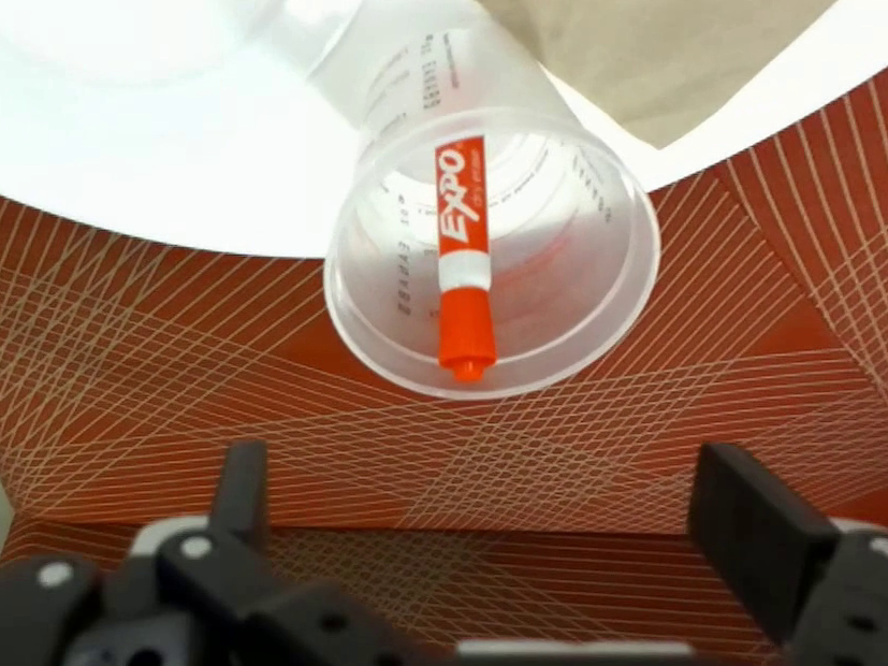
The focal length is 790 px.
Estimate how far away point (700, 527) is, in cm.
15.7
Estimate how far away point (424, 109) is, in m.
0.222
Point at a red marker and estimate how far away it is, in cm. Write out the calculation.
Location: (462, 208)
Edges: (438, 261), (490, 258)
Apparent size = √((490 − 438)² + (261 − 258)²) = 52 px
Actual size ≈ 1.6 cm
Distance = focal length × actual size ÷ apparent size = 790 × 1.6 ÷ 52 = 24.3 cm
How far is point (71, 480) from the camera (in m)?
0.854
